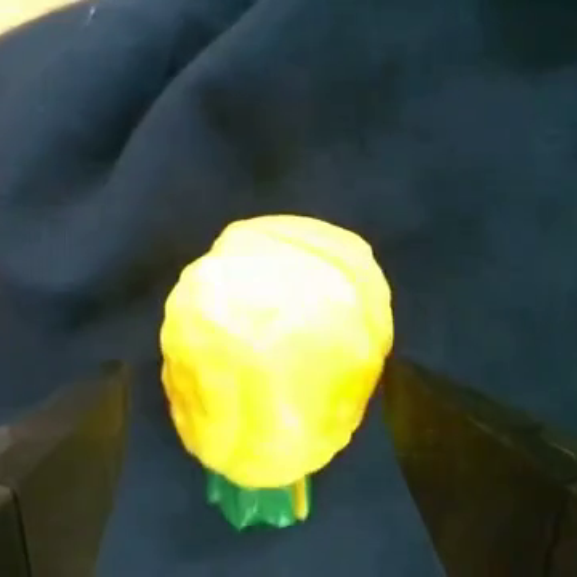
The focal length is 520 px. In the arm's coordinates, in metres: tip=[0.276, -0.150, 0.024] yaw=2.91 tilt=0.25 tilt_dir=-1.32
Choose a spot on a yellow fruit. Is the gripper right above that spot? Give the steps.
Yellow fruit: pixel (274, 347)
Going straight down, the gripper lands at: (263, 378)
Offset right in the picture ~ 0.002 m
Offset up in the picture ~ 0.009 m
Picture right, in the arm's axes = (cos(yaw), sin(yaw)) = (cos(2.91), sin(2.91)) = (-0.973, 0.230)
Picture up, in the arm's axes = (-sin(yaw), cos(yaw)) = (-0.230, -0.973)
Move = offset right * picture right + offset up * picture up = 0.002 * (-0.973, 0.230) + 0.009 * (-0.230, -0.973) = (-0.004, -0.008) m
Goal = tip + move = (0.276, -0.150) + (-0.004, -0.008) = (0.272, -0.158) m
Distance to move = sqrt((-0.004)**2 + (-0.008)**2) = 0.009 m
Lined up (within 0.02 m)? 0.009 < 0.02, so yes
